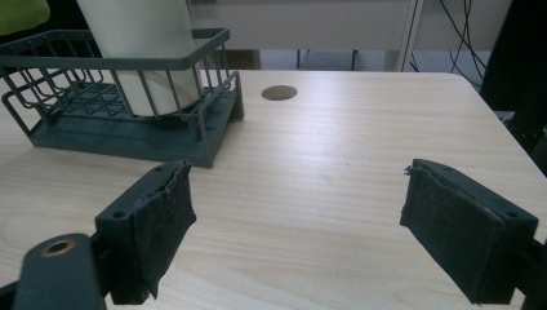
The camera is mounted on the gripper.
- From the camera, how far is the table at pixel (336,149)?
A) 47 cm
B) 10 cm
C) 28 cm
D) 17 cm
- C)
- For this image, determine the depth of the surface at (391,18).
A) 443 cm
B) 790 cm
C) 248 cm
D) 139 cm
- D)
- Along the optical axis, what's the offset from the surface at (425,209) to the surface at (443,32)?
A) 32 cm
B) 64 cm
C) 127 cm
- C)
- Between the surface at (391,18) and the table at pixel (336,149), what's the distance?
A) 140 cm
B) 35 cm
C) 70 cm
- A)
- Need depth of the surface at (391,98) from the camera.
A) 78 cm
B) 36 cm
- B)
